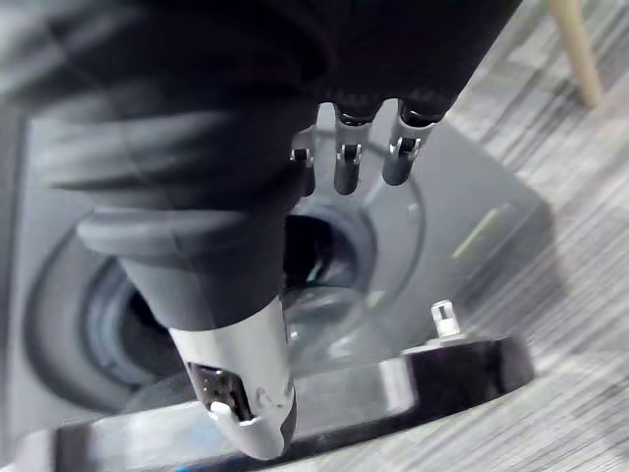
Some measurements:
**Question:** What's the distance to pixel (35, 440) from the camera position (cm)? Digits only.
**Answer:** 14.3

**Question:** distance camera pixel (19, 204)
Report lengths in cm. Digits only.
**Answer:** 16.9

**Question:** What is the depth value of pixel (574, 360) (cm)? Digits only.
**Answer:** 46.5

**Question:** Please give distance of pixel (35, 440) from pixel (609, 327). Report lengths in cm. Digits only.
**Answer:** 66.4

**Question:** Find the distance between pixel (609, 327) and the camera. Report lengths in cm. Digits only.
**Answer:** 43.8

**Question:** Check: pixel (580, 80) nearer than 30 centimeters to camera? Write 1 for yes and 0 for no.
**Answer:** 0

